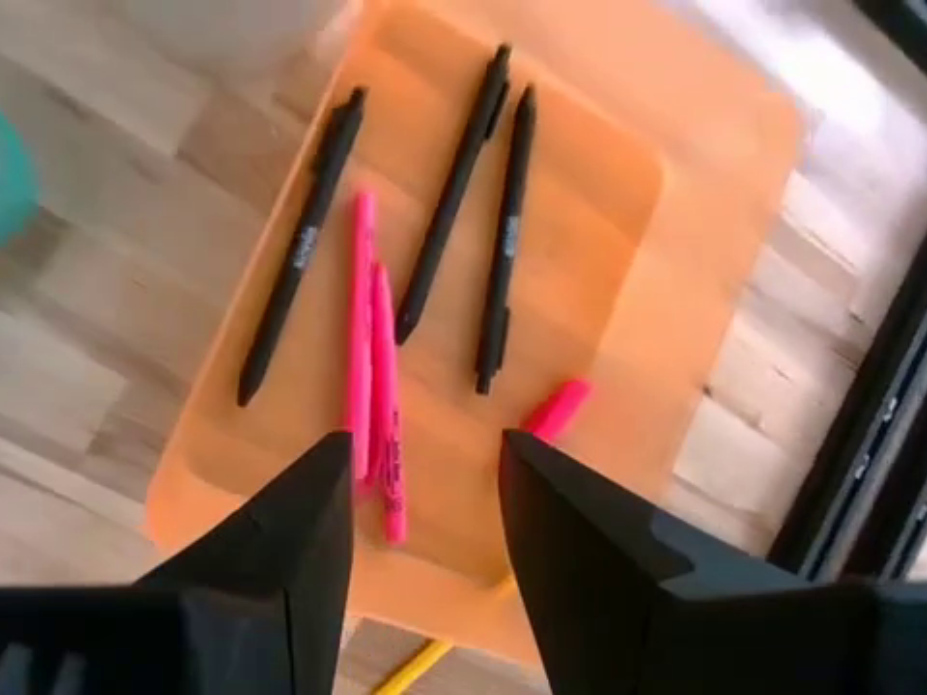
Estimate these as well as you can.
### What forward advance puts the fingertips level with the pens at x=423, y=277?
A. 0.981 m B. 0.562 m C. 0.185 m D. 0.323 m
C

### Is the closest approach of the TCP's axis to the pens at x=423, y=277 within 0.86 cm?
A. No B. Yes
A

